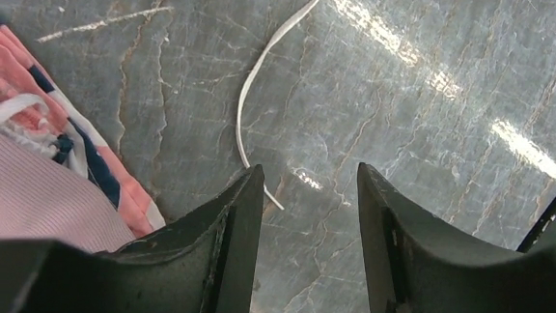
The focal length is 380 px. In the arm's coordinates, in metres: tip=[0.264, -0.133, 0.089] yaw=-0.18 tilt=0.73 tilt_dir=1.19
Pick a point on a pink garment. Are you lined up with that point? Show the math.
Pink garment: at (58, 194)
Where the gripper would land, going straight down: (288, 135)
Error right in the image ≈ -0.114 m
Error up in the image ≈ -0.017 m
Image right, in the arm's axes = (cos(yaw), sin(yaw)) = (cos(-0.18), sin(-0.18)) = (0.984, -0.179)
Image up, in the arm's axes = (-sin(yaw), cos(yaw)) = (0.179, 0.984)
Move = error right × image right + error up × image up = -0.114 × (0.984, -0.179) + (-0.017) × (0.179, 0.984) = (-0.115, 0.004) m
Target = tip + move = (0.264, -0.133) + (-0.115, 0.004) = (0.149, -0.129) m
Distance to move = √((-0.115)² + 0.004²) = 0.115 m
Lined up (within 0.02 m)? 0.115 ≥ 0.02, so no
